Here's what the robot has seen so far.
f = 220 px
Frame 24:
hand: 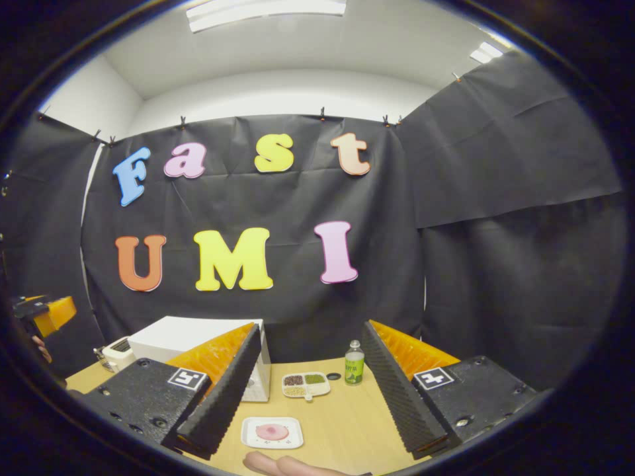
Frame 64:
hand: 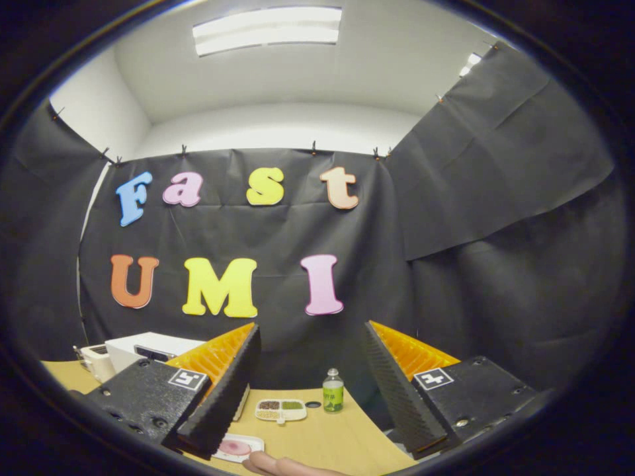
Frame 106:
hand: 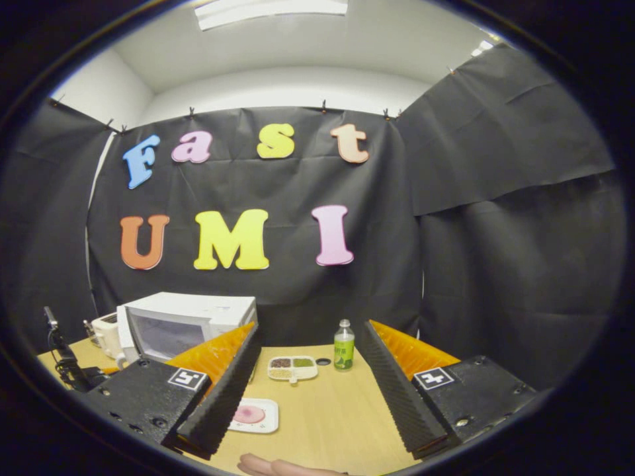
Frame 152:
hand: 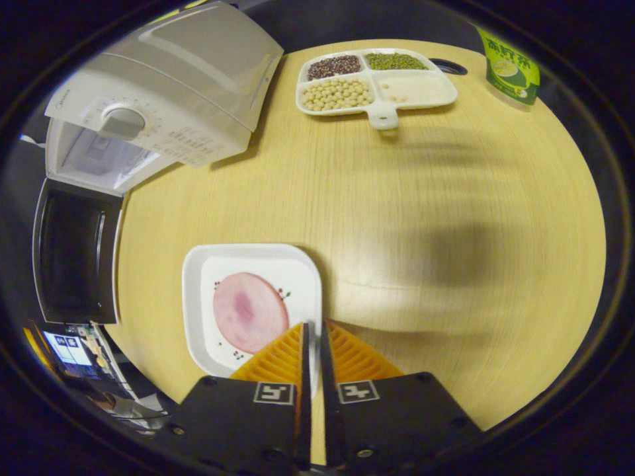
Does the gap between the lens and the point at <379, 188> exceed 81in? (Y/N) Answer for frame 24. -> N
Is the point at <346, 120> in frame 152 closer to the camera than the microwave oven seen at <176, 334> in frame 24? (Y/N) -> Y
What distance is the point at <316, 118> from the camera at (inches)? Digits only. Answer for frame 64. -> 59.9
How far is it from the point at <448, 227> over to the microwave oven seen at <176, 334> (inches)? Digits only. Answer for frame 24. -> 46.4
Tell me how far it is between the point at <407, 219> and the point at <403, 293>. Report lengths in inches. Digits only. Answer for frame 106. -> 15.9
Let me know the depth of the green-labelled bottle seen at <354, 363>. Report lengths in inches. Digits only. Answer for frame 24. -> 21.9
